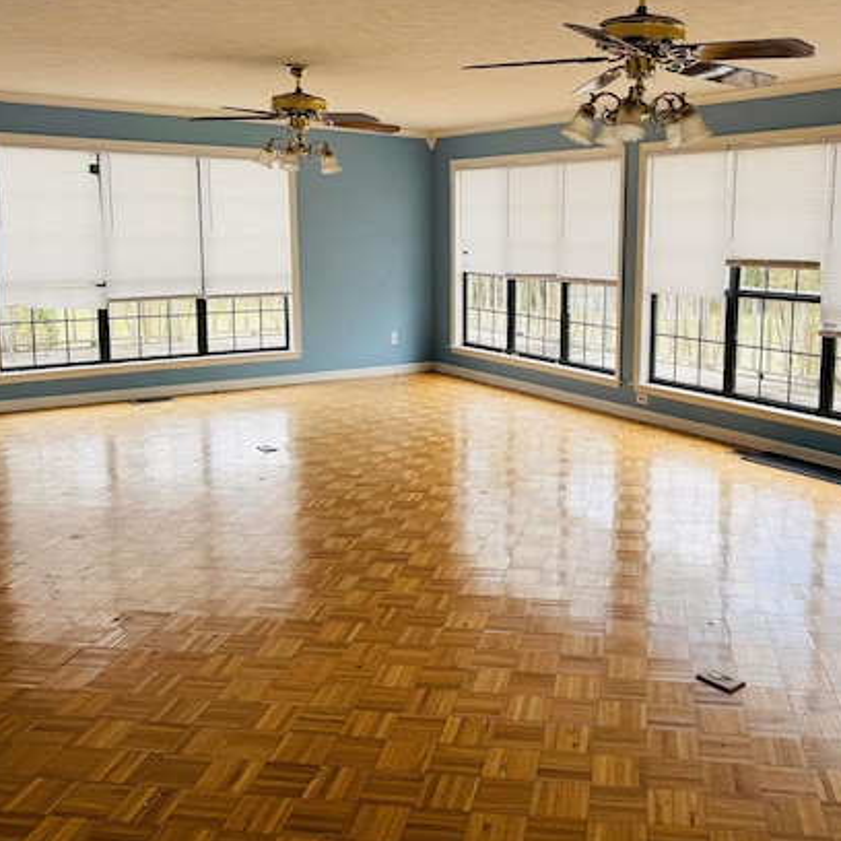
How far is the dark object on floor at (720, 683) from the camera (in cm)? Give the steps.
Opposite edges: (696, 673), (741, 689)
Physical span ~ 16.3 cm
Span in pixels = sqrt((741 - 696)**2 + (689 - 673)**2) = 48 px
Focal length ~ 880 px
Distance from the camera = focal length * physical span / span in pixels = 880 * 16.3 / 48 = 298.8 cm
